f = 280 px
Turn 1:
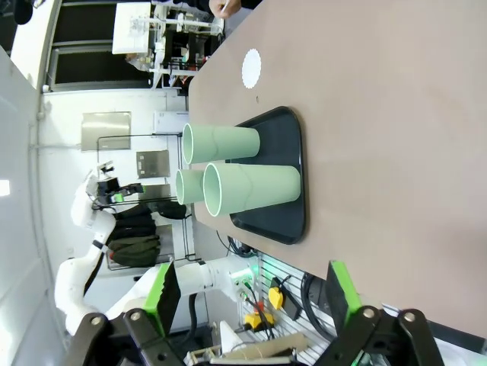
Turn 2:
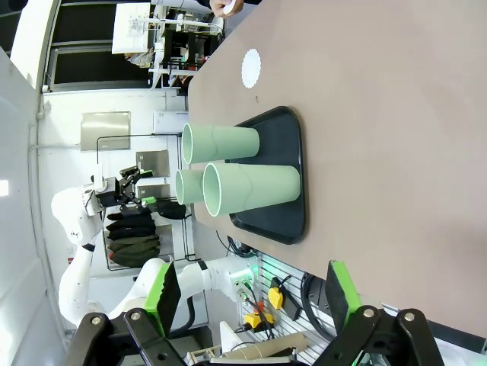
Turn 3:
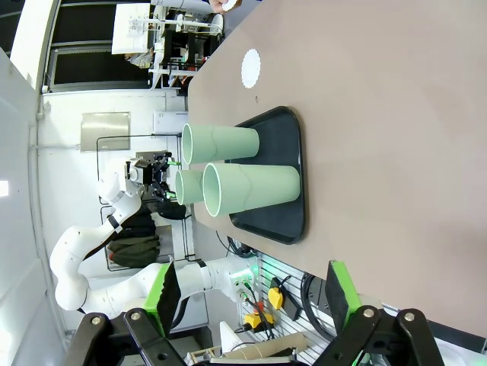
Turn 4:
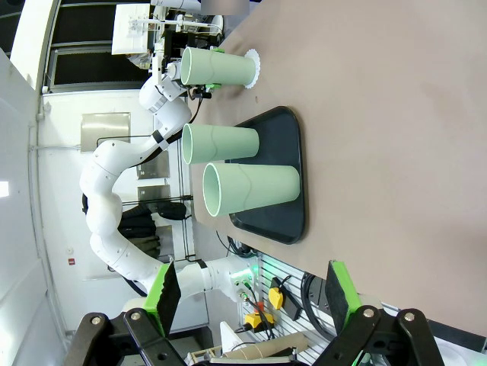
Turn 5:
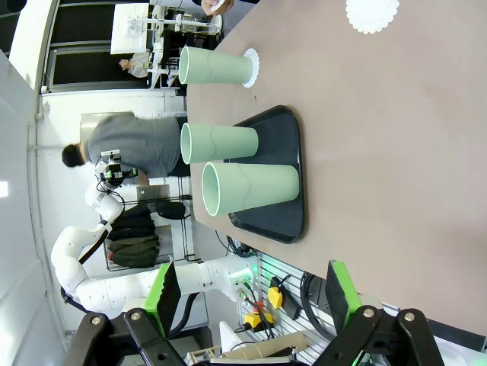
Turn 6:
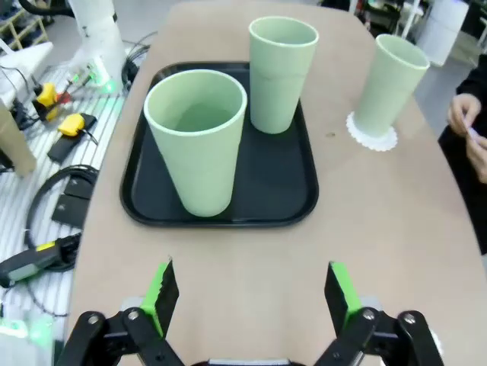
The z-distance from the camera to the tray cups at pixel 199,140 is 20.3 centimetres.
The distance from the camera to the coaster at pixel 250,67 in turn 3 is 61.5 centimetres.
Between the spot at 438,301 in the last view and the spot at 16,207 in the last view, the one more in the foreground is the spot at 438,301 in the last view.
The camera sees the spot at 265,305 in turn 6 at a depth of 28.5 centimetres.
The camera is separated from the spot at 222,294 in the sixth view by 29.0 centimetres.
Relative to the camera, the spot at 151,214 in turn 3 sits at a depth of 384.3 centimetres.
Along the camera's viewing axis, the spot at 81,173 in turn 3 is 360.2 centimetres out.
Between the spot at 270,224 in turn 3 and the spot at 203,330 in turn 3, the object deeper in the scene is the spot at 203,330 in turn 3.
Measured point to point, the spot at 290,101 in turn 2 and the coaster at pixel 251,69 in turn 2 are 18.4 centimetres apart.
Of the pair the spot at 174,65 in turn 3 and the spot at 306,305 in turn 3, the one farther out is the spot at 174,65 in turn 3.
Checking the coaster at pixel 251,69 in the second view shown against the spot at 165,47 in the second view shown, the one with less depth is the coaster at pixel 251,69 in the second view shown.
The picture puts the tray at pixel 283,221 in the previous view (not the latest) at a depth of 54.4 centimetres.
